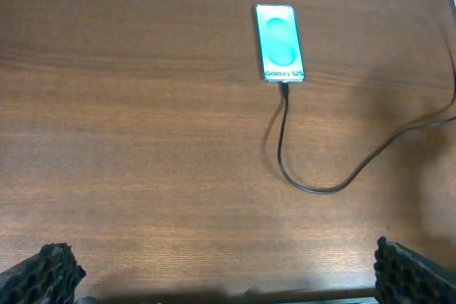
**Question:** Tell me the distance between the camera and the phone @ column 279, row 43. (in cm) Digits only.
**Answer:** 53

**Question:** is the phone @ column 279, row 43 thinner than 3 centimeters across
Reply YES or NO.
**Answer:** NO

